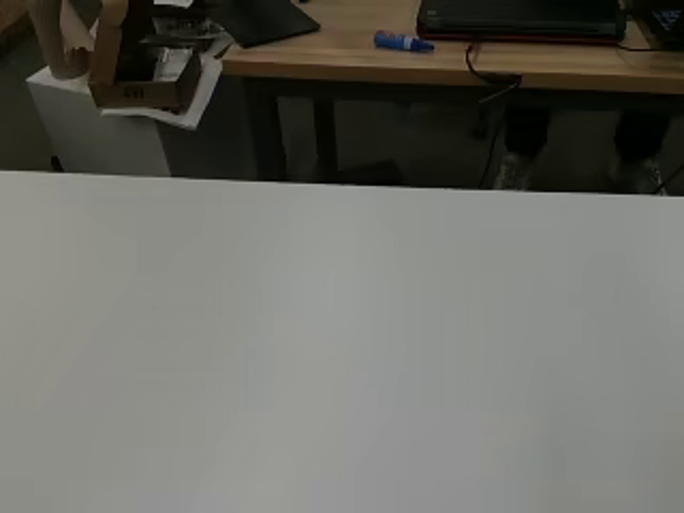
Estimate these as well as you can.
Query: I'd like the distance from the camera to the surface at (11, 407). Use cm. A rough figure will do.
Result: about 48 cm
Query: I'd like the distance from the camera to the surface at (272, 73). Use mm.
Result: about 1040 mm
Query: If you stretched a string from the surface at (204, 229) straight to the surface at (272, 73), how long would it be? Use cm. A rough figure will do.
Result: about 51 cm
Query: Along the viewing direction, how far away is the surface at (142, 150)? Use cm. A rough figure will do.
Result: about 131 cm
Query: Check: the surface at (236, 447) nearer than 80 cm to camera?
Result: yes
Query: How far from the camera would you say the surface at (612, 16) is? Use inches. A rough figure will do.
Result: about 41 in
